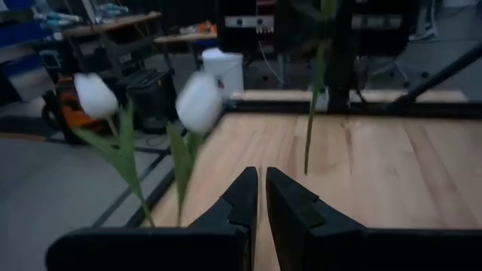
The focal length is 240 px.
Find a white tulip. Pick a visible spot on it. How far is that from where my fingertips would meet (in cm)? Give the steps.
Where the fingertips would meet: at (265, 180), depth ≈ 11.0 cm
White tulip: at (98, 100), depth ≈ 26.1 cm
Ahead = object depth - fingertip depth = 26.1 - 11.0 = 15.1 cm
Right of the fingertips ≈ -16.6 cm
Down from the fingertips ≈ -5.9 cm
Straight-line distance = √(ahead² + right² + down²) = √(15.1² + (-16.6)² + (-5.9)²) = 23.2 cm
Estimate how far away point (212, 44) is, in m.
3.020
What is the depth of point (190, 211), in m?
0.494
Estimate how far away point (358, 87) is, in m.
0.711
